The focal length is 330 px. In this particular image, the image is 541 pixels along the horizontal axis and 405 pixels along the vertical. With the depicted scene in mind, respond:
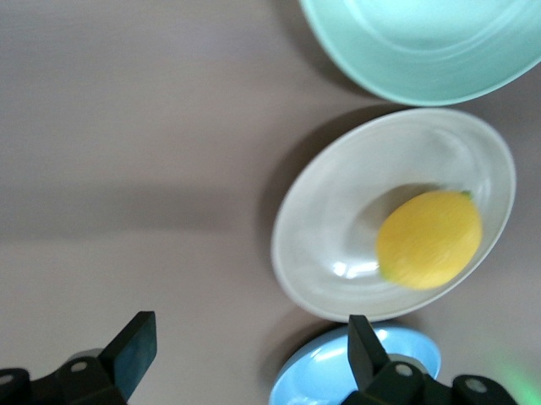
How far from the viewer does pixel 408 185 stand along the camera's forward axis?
0.265 m

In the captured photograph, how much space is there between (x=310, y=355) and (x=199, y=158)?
23.1cm

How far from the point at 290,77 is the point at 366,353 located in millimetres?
161

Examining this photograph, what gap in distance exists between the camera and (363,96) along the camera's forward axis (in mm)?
220

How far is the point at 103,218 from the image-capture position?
23.4 centimetres

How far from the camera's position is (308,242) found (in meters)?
0.262

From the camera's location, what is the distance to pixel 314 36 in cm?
19.6

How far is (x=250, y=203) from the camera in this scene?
9.74 inches

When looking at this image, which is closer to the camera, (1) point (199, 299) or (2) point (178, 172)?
(2) point (178, 172)

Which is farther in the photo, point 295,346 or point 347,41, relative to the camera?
point 295,346

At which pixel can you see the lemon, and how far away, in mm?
(428, 240), 244 mm

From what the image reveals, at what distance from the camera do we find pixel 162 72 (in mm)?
192

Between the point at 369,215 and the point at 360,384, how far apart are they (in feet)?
0.532

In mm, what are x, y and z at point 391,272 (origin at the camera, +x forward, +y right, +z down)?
(264, 96, 53)

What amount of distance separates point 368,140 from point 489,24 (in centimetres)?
10.6

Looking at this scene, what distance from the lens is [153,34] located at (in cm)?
18.1

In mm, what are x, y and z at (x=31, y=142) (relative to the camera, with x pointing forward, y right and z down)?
(200, -149, -39)
